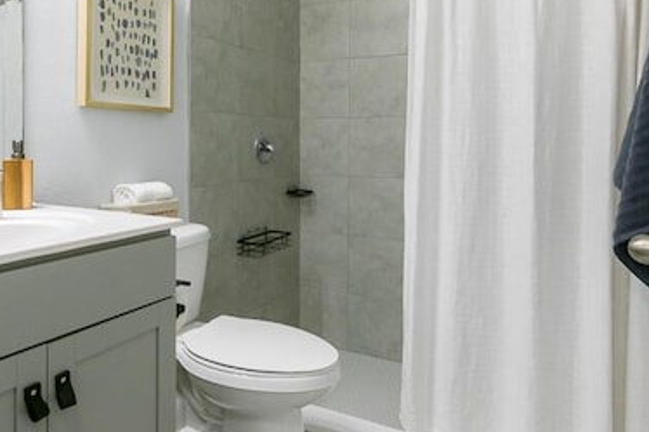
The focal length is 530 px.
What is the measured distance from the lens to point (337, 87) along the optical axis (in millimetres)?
2624

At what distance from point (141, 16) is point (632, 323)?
1.77 metres

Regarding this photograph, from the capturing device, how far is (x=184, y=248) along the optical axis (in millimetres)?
1599

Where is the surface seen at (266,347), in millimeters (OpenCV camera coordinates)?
(-175, 385, 1561)

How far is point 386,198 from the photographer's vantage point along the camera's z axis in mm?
2580

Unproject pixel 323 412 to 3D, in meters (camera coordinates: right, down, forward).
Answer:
(-0.01, 0.74, 2.04)

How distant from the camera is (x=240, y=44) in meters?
2.22

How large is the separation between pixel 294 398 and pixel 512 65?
1.18 m

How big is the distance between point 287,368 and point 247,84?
4.31 ft

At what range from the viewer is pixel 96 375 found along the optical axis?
101cm

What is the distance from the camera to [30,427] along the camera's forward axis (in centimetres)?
90

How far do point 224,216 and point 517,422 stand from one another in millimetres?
1274

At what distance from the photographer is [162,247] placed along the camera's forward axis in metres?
1.16

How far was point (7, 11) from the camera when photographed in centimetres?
138

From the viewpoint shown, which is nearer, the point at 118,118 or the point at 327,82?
the point at 118,118

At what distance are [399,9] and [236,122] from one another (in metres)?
0.92

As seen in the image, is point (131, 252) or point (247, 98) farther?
point (247, 98)

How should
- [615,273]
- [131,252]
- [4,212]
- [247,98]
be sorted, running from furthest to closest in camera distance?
[247,98] > [615,273] > [4,212] > [131,252]

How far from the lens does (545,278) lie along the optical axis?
169 cm

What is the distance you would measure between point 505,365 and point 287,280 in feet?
3.93

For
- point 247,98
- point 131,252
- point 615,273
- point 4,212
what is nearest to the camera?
point 131,252

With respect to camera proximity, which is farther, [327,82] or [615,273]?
[327,82]

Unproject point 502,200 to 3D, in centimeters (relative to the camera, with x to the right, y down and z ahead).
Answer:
(54, -5, 171)
